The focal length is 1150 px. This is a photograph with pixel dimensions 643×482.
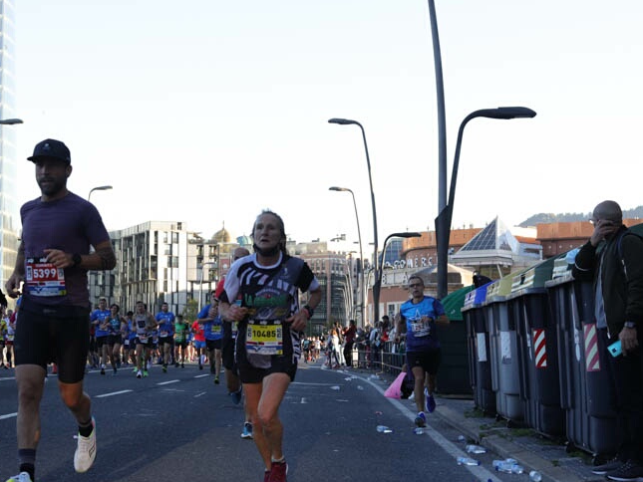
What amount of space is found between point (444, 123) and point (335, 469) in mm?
12993

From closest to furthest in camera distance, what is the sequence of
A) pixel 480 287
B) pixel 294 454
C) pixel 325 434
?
pixel 294 454, pixel 325 434, pixel 480 287

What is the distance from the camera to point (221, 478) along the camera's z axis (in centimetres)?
767

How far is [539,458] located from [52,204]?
14.5 ft

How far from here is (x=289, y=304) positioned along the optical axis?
722cm

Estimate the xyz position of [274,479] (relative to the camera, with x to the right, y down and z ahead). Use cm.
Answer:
(-28, 142, 680)

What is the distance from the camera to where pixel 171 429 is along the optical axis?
36.9 ft

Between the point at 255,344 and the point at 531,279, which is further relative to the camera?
the point at 531,279

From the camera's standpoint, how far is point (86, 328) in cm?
660

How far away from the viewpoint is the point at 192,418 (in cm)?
1288

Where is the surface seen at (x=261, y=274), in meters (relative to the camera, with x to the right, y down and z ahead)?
(-0.38, 0.21, 7.25)

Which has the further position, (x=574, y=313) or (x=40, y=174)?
(x=574, y=313)

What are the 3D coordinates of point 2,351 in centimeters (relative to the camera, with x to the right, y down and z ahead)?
(-985, 340, 3505)

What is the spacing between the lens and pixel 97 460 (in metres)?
8.42

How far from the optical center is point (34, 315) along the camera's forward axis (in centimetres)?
642

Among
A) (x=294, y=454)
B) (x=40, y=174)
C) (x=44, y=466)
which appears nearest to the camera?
(x=40, y=174)

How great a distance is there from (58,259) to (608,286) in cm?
366

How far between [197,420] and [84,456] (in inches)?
229

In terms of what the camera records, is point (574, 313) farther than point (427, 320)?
No

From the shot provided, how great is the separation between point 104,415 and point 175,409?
1648mm

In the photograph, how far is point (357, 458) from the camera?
9.29 m

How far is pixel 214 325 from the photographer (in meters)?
24.3

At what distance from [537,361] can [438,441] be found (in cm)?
158
